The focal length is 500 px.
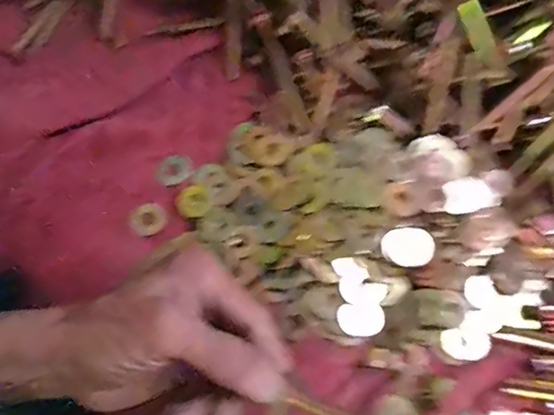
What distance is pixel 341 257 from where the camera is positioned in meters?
0.333

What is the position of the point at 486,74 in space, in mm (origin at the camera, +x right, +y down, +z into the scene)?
(145, -92, 346)

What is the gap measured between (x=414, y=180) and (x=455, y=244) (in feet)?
0.171

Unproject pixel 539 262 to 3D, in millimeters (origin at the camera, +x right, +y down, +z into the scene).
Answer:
(180, 38, 344)

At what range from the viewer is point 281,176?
35.8cm

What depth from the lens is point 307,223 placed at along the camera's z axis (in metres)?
0.341

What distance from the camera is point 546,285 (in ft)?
1.118

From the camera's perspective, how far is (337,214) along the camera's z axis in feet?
1.110

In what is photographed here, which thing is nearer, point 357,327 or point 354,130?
point 357,327

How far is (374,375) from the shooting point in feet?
1.066

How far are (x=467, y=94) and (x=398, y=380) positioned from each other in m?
0.201

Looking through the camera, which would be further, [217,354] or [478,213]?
[478,213]

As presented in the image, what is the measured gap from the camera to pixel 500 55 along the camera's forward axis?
0.343 metres

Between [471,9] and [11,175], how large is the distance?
15.77 inches

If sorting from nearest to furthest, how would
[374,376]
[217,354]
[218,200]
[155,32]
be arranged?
[217,354] → [374,376] → [218,200] → [155,32]

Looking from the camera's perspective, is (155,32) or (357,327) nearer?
(357,327)

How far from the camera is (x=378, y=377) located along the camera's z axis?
0.325 m

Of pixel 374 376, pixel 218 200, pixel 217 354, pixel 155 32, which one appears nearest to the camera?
pixel 217 354

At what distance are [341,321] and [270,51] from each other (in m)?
0.213

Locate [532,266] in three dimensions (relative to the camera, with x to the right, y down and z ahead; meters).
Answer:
(0.176, 0.040, 0.344)

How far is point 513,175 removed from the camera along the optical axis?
1.197 feet

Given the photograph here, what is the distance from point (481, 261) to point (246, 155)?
0.182 metres

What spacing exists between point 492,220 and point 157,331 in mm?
239
